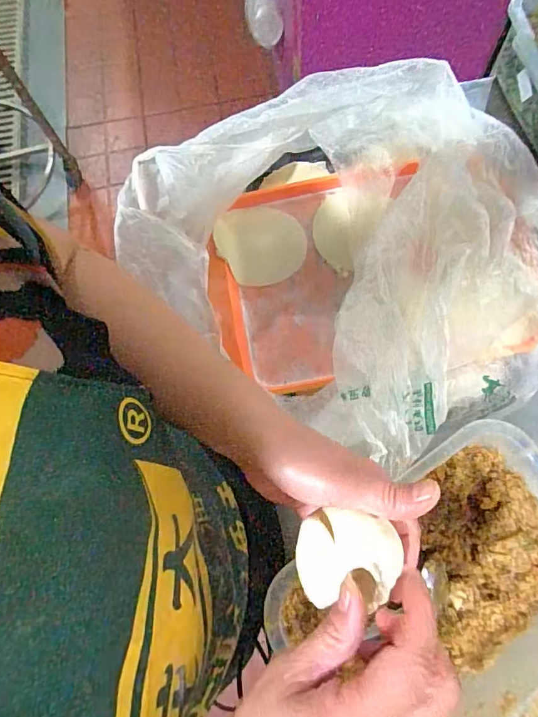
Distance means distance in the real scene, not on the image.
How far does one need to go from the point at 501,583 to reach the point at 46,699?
388 mm

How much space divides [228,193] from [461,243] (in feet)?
1.01

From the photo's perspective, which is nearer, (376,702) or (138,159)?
(376,702)

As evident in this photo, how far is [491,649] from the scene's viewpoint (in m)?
0.42

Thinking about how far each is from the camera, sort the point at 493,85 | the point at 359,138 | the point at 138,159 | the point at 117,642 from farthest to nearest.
the point at 493,85
the point at 359,138
the point at 138,159
the point at 117,642

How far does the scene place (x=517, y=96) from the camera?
0.65 m

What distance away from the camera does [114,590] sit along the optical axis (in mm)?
228

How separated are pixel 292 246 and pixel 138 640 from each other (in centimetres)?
48.4

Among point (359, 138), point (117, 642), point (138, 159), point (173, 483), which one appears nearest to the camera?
point (117, 642)

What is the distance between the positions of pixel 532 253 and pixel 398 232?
159mm

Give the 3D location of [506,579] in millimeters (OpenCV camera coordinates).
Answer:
(221, 204, 423)

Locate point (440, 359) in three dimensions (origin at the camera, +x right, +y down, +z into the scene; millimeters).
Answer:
(176, 0, 454)

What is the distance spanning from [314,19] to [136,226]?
1.25 metres

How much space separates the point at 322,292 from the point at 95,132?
156.9 centimetres

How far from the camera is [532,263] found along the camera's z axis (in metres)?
0.51

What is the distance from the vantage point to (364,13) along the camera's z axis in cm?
124.0

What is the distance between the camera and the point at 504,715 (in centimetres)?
35.1

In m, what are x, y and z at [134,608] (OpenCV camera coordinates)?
(-0.065, 0.122, 0.233)

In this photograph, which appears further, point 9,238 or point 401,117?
point 401,117

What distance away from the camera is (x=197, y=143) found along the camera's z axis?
508mm

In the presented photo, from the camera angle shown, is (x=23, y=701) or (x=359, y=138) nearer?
(x=23, y=701)

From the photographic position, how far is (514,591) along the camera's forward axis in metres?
0.42

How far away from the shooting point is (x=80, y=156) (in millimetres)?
1774
